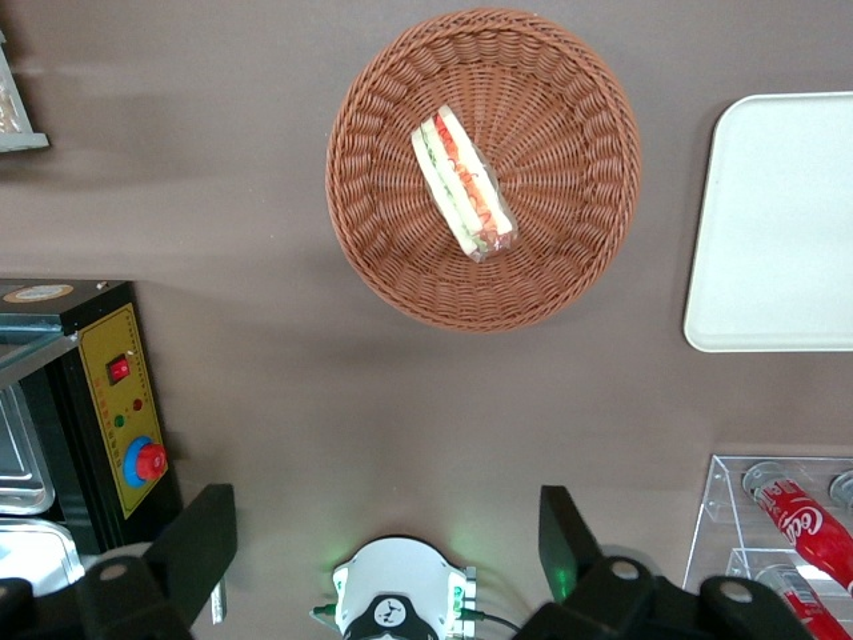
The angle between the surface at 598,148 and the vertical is 29°.
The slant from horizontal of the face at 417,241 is 3°.
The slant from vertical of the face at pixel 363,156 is 32°.
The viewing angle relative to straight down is 21°.
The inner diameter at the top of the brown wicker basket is 27.3 centimetres.
